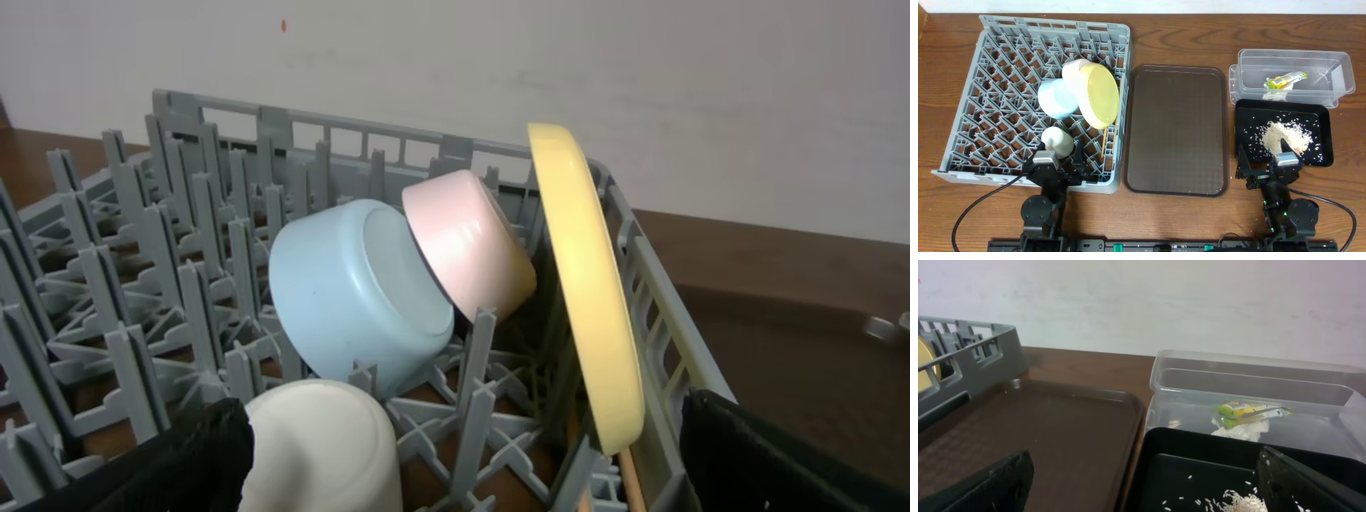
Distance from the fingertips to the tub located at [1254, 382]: 34.9 cm.
